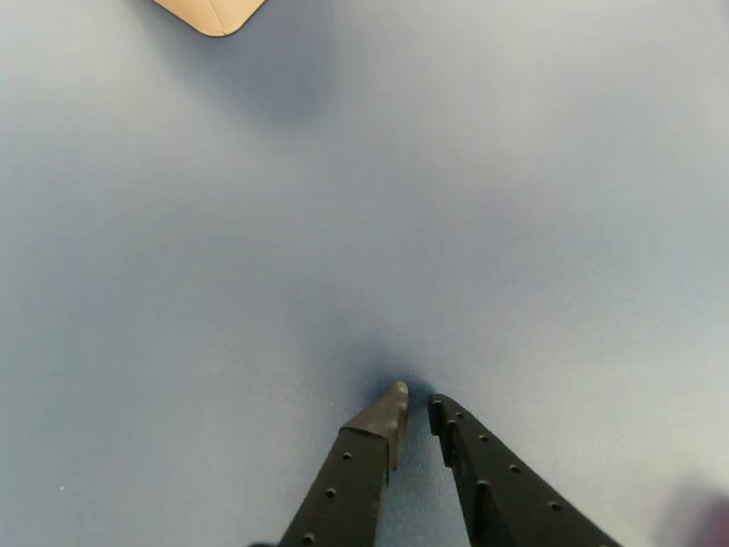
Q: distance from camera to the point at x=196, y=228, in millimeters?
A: Around 127 millimeters
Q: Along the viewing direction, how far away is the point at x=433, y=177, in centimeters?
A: Around 12.7 centimeters
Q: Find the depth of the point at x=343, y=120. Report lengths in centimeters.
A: Around 13.0 centimeters
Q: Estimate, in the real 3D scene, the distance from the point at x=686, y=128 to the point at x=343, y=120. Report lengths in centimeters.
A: Around 13.0 centimeters
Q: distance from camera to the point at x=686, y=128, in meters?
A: Around 0.126 meters
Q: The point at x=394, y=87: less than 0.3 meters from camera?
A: Yes
